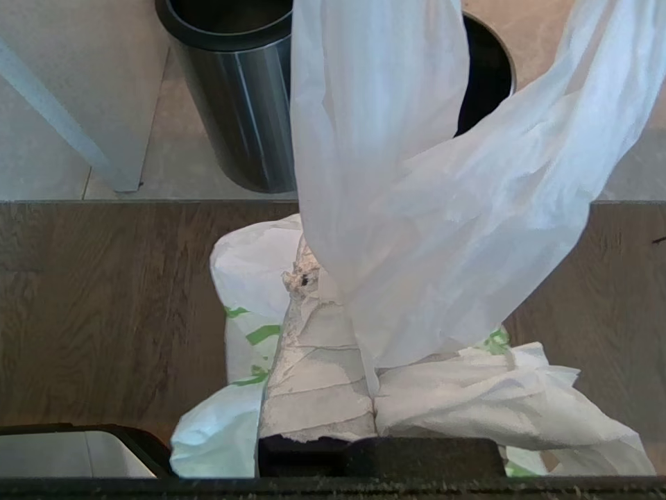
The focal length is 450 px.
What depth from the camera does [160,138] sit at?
842 mm

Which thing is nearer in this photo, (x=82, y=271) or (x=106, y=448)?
(x=106, y=448)

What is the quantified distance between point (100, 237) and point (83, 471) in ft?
1.516

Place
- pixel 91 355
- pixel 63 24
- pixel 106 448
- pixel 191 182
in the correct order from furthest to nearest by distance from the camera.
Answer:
pixel 191 182 → pixel 91 355 → pixel 63 24 → pixel 106 448

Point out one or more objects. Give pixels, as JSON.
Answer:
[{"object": "trash bag", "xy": [444, 229]}]

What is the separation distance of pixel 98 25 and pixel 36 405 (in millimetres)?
597

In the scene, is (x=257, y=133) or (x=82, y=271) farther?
(x=82, y=271)

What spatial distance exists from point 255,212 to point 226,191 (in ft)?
0.230

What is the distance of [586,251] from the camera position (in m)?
0.726

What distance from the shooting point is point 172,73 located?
2.965 ft

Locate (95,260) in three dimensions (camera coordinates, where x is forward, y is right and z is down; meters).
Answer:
(0.753, -0.410, 0.017)

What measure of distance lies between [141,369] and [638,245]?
0.809 meters

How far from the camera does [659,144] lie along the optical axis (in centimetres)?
79.8

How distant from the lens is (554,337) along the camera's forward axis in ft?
2.229

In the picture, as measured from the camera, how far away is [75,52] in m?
0.616

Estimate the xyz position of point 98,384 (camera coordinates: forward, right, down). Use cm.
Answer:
(67.7, -36.6, 20.9)

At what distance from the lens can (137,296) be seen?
72.6cm

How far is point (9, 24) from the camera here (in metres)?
0.492
